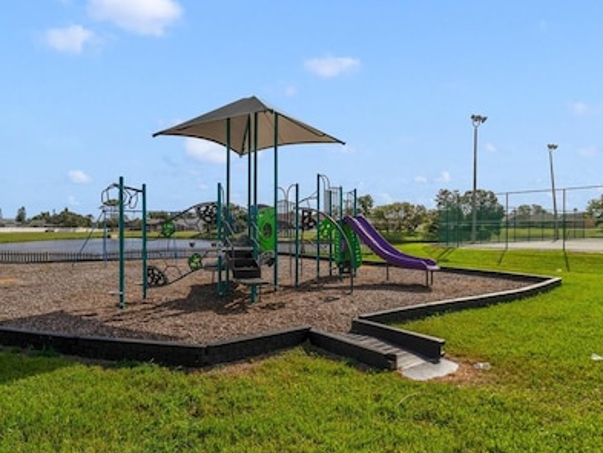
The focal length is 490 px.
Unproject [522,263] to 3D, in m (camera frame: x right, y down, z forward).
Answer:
(7.10, 1.22, 16.25)

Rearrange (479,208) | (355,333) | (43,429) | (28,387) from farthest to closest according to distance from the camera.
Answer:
1. (479,208)
2. (355,333)
3. (28,387)
4. (43,429)

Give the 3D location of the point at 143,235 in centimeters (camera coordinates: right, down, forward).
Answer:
(-264, 16, 790)

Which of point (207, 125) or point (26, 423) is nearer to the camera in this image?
point (26, 423)

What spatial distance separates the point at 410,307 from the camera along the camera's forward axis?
275 inches

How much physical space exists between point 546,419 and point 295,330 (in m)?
2.71

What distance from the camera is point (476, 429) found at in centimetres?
331

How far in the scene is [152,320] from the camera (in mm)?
6680

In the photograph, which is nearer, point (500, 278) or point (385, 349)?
point (385, 349)

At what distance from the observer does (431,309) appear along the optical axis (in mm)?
7353

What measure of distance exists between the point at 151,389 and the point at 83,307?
4193 mm

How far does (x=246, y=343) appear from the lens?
5.03m

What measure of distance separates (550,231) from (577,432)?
94.5 feet

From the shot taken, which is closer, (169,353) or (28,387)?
(28,387)

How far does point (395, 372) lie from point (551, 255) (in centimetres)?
1466

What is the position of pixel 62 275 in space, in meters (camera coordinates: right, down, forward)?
(-6.18, 1.28, 12.06)

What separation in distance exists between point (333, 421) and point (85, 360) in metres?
2.86

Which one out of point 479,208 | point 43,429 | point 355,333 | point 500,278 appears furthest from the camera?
point 479,208

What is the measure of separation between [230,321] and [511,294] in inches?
198

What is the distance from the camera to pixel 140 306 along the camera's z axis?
776 cm

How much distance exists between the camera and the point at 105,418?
334cm

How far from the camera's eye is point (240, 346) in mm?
4975

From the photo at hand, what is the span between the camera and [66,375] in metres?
4.23
